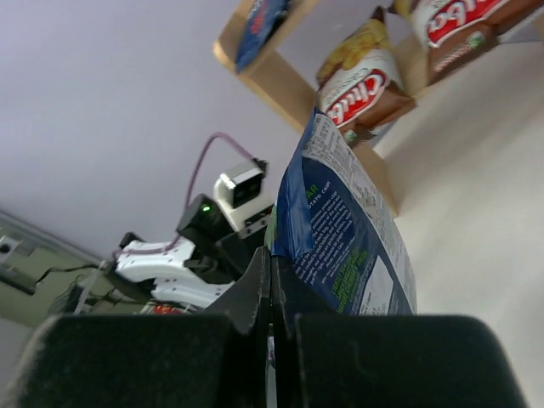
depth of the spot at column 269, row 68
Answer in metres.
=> Somewhere near 0.591 metres.
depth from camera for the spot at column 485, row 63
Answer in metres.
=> Looks like 0.750 metres.
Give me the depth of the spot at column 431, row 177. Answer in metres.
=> Looks like 0.686 metres.
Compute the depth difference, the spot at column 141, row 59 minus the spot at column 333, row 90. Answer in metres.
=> 0.149 metres farther.
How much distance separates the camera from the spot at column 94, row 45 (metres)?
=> Maybe 0.679 metres.
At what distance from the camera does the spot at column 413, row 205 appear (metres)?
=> 0.681 metres, roughly.
